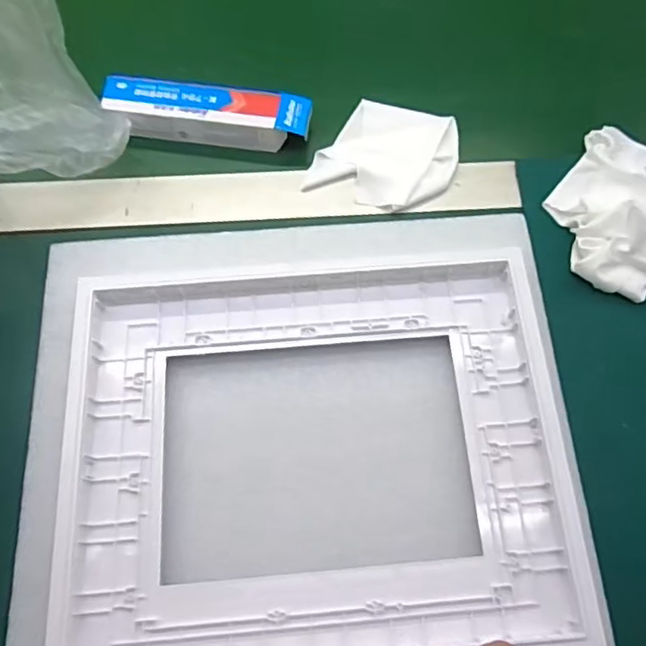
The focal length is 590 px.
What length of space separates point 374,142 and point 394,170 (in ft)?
0.13

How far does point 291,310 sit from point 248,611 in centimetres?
20.3

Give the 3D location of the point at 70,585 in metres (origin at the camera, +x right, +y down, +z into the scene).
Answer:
(-0.149, 0.158, 0.356)

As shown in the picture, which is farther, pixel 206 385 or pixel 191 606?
pixel 206 385

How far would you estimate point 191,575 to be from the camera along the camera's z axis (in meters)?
0.37

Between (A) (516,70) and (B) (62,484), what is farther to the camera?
(A) (516,70)

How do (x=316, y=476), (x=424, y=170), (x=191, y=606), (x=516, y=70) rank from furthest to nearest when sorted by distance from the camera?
(x=516, y=70), (x=424, y=170), (x=316, y=476), (x=191, y=606)

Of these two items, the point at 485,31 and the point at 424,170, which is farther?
the point at 485,31

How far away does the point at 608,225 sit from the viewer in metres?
0.45

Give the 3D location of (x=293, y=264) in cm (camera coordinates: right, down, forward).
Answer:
(-2.0, -4.3, 45.0)

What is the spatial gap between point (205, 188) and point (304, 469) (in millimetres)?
249

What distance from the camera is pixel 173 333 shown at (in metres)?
0.43

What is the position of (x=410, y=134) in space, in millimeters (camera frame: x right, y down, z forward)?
(80, -163, 521)

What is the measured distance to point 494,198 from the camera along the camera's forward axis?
496 mm

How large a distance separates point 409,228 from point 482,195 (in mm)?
78

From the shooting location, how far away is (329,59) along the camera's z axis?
0.72 m

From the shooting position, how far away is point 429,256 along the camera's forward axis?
44.3cm

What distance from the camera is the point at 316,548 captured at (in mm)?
379

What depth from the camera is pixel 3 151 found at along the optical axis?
0.46m

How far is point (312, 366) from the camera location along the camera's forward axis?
0.43 meters

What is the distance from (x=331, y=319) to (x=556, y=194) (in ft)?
0.72

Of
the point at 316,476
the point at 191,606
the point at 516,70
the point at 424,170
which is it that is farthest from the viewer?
the point at 516,70

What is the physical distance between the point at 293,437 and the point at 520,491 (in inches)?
6.20
